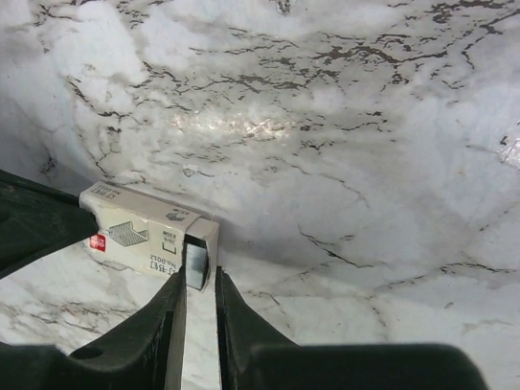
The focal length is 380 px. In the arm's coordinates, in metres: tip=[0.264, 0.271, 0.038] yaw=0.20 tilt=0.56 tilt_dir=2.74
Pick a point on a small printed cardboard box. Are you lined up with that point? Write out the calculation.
Small printed cardboard box: at (148, 235)
Going straight down, the gripper lands at: (219, 259)
Gap right in the image ≈ -0.028 m
Gap up in the image ≈ 0.010 m
Image right, in the arm's axes = (cos(yaw), sin(yaw)) = (cos(0.20), sin(0.20)) = (0.980, 0.199)
Image up, in the arm's axes = (-sin(yaw), cos(yaw)) = (-0.199, 0.980)
Move = gap right * image right + gap up * image up = -0.028 * (0.980, 0.199) + 0.010 * (-0.199, 0.980) = (-0.029, 0.004) m
New position = tip + move = (0.264, 0.271) + (-0.029, 0.004) = (0.235, 0.275) m
Distance to move = sqrt((-0.029)^2 + 0.004^2) = 0.029 m
Lined up (within 0.02 m)? 0.029 >= 0.02, so no
